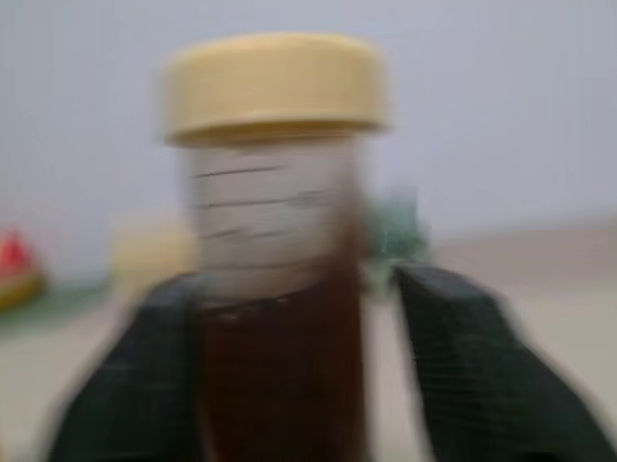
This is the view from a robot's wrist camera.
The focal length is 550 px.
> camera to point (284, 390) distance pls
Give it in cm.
8.4 cm
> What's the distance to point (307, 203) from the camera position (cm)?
8.0 cm
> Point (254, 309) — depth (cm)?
8.2 cm
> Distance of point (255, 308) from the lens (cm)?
8.2 cm
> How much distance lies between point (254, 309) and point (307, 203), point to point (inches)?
0.7 in
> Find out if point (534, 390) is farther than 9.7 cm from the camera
no
